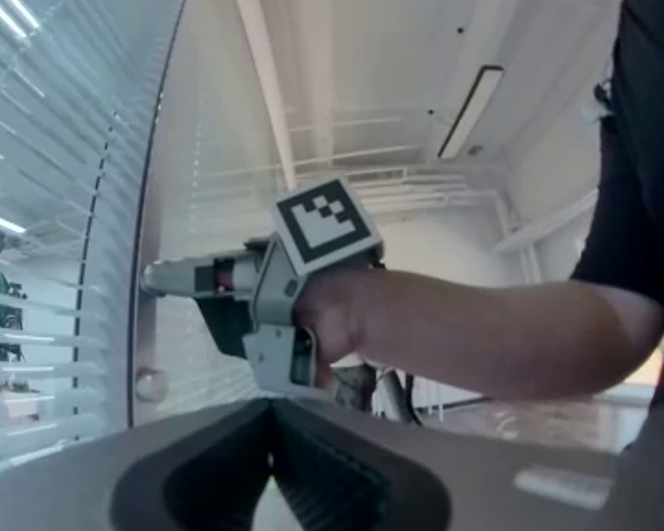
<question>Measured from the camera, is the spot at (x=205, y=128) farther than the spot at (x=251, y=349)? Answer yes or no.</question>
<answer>Yes.</answer>
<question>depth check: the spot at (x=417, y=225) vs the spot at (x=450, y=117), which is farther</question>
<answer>Probably the spot at (x=417, y=225).</answer>
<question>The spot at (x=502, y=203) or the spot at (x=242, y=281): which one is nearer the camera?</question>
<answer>The spot at (x=242, y=281), it seems.</answer>
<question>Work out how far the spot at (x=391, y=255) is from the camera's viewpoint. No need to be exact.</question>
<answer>I'd estimate 3.8 m.</answer>
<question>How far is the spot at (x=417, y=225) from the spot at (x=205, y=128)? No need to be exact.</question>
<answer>3.7 m or so.</answer>
